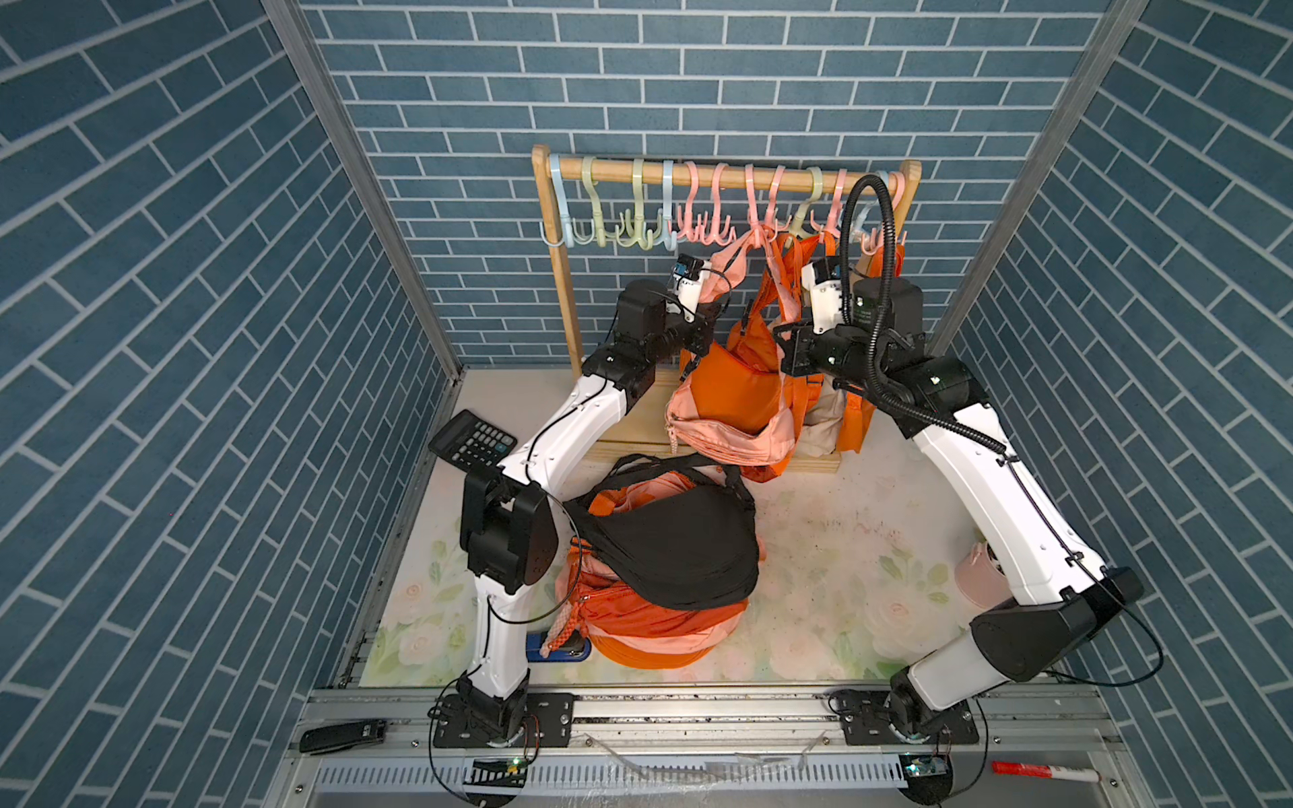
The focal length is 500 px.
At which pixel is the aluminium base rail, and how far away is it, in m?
(1056, 748), 0.746 m
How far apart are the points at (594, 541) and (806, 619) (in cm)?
39.6
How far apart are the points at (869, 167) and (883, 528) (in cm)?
67.7
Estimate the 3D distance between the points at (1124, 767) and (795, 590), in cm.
51.4
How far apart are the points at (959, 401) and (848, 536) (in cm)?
54.3
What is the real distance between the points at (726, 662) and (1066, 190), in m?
0.970
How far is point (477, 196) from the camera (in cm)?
93.0
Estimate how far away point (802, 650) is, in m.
0.826
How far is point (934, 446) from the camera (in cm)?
48.9
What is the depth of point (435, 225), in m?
0.977
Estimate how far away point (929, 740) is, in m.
0.732
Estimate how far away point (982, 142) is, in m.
0.866
